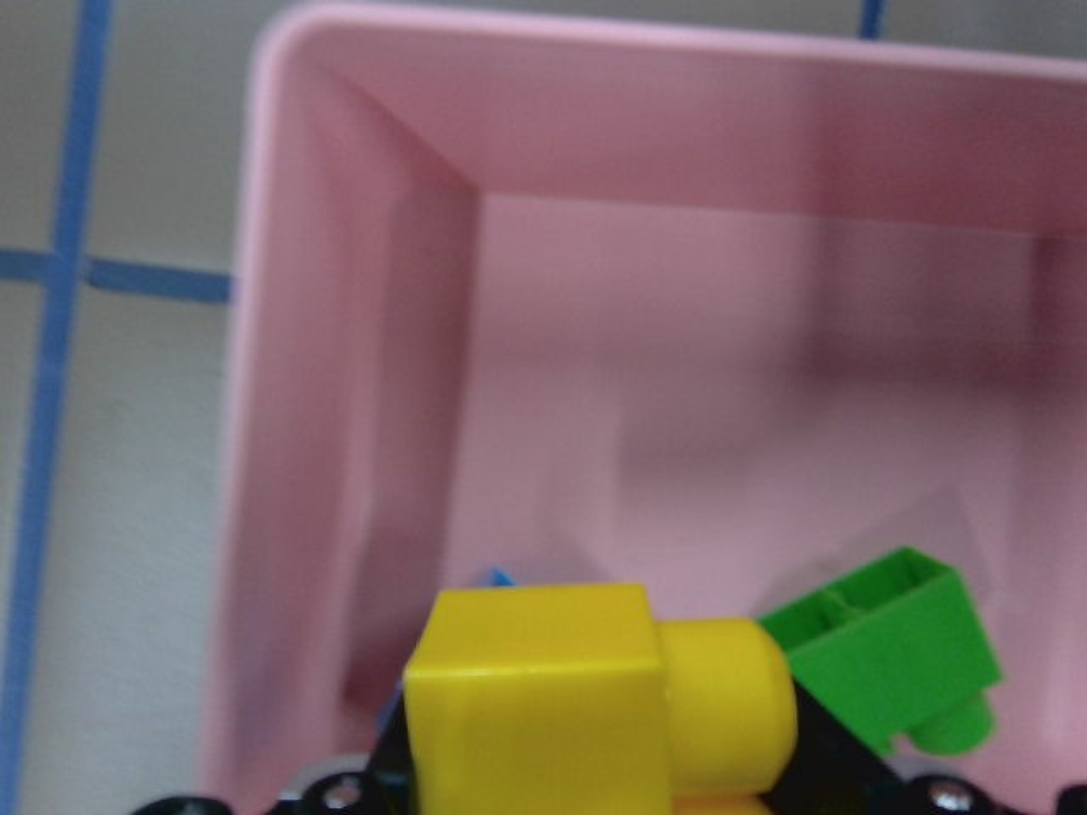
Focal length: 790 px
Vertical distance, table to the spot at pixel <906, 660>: 4.0 cm
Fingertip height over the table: 9.8 cm
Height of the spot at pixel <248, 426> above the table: 7.9 cm
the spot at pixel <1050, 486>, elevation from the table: 0.0 cm
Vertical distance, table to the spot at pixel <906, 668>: 4.0 cm
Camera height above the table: 25.5 cm
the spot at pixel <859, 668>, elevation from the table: 4.0 cm
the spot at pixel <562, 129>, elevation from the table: 5.0 cm
